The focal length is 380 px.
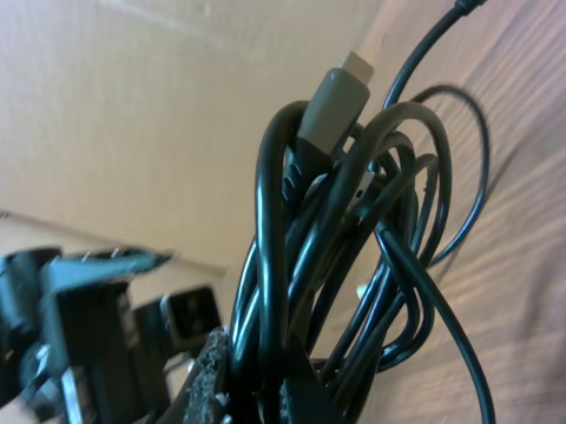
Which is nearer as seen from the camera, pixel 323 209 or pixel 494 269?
pixel 323 209

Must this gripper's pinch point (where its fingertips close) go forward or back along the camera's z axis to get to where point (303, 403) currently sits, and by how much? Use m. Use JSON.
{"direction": "back", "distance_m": 0.034}

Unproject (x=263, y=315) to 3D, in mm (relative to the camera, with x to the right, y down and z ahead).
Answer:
(-4, 22, 83)

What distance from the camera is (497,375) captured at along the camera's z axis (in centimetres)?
21.8

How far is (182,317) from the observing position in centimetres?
30.3

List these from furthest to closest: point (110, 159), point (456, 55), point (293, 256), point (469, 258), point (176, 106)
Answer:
point (110, 159) → point (176, 106) → point (456, 55) → point (469, 258) → point (293, 256)

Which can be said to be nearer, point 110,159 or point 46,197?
point 110,159

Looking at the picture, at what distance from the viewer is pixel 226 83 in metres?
0.627

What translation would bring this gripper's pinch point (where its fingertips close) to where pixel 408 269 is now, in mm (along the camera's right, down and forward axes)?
(50, -13, 47)

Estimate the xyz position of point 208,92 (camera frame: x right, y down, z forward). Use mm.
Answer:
(-127, -202, 641)

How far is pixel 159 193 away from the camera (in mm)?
860

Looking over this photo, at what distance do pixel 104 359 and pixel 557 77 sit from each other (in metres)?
0.332

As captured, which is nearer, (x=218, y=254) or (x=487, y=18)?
(x=487, y=18)

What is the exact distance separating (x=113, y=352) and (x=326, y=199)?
0.223 meters

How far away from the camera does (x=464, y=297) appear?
0.835ft

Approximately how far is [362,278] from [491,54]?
220 mm

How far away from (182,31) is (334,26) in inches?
8.81

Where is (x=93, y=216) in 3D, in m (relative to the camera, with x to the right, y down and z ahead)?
(-0.480, 0.011, 0.949)

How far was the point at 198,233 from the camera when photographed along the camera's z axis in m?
0.974

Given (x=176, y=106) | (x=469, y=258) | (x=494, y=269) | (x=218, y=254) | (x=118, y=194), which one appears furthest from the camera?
(x=218, y=254)

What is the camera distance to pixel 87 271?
0.227m

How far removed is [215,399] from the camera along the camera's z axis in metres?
0.063

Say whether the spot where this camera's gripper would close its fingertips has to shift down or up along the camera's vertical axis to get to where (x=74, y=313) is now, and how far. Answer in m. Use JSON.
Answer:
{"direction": "down", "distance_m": 0.032}

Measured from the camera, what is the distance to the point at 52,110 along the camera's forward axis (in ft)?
2.269

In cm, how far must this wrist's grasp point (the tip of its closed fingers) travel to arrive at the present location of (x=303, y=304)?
1.5

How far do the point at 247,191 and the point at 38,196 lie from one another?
52.0 cm

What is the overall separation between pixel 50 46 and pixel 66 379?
0.569 metres
